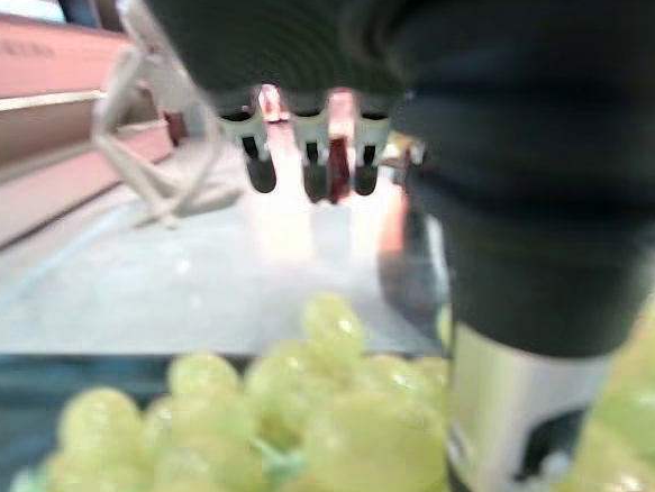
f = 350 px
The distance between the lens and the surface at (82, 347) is 216 millimeters.
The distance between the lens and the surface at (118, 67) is 358 millimeters.
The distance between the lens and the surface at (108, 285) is 274 millimeters.
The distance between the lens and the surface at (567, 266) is 47 millimeters.
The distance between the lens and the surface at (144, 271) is 288 millimeters.
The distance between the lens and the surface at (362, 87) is 81 millimeters.
